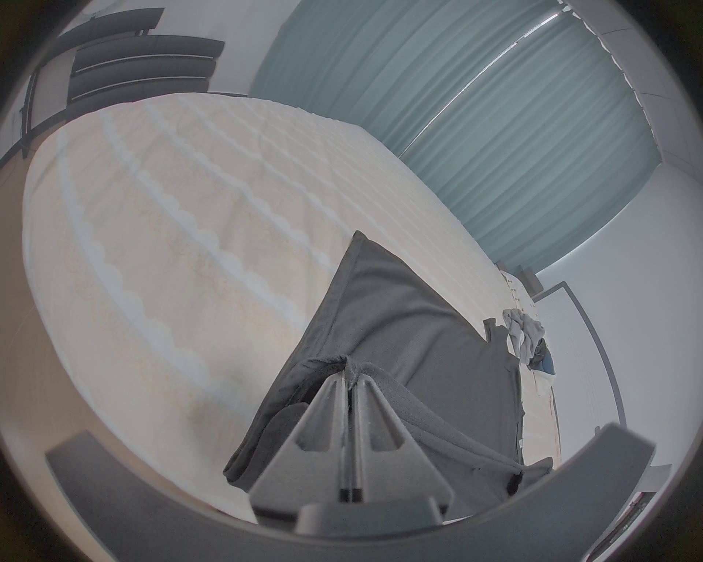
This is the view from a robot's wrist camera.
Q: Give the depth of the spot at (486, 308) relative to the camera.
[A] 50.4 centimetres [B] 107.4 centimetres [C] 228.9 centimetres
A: [A]
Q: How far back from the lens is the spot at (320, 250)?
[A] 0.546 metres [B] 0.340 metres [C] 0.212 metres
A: [C]
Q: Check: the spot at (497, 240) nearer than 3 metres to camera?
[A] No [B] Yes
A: [B]
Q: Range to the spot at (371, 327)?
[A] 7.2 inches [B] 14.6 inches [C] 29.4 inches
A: [A]
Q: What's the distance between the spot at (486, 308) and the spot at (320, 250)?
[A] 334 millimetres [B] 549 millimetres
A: [B]
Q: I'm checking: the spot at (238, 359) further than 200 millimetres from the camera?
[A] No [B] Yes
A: [A]
